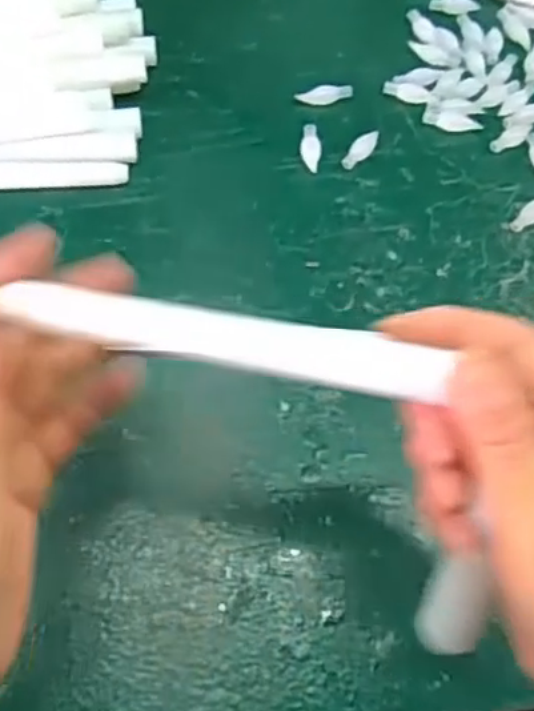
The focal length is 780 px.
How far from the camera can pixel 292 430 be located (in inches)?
14.74

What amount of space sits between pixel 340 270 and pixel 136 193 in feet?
0.39

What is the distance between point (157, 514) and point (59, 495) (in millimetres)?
46

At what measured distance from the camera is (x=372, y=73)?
0.46 meters

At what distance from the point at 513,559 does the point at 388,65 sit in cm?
32.4

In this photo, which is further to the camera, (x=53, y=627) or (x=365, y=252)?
(x=365, y=252)

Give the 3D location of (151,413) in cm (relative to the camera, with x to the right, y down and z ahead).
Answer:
(-5.6, 2.7, 37.3)

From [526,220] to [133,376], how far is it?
0.807 feet

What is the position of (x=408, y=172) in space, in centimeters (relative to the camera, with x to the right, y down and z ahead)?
(7.8, -10.3, 43.7)

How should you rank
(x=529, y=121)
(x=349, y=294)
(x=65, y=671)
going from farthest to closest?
(x=529, y=121) → (x=349, y=294) → (x=65, y=671)

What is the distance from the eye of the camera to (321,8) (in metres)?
0.48

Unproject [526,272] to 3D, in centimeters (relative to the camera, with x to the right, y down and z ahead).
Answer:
(13.5, -4.4, 41.8)

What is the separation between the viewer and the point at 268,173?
0.43 m

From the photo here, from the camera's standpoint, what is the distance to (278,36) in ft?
1.55

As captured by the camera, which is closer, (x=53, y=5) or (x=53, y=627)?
(x=53, y=627)

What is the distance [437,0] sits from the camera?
48.2 centimetres

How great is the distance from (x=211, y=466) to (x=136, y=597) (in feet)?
0.21

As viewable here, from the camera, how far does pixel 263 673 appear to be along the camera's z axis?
333 millimetres

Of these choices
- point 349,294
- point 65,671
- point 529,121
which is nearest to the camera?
point 65,671

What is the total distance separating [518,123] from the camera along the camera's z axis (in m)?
0.45

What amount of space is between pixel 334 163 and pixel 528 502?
256 mm

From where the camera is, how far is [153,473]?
0.36 m

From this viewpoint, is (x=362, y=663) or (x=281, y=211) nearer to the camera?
(x=362, y=663)
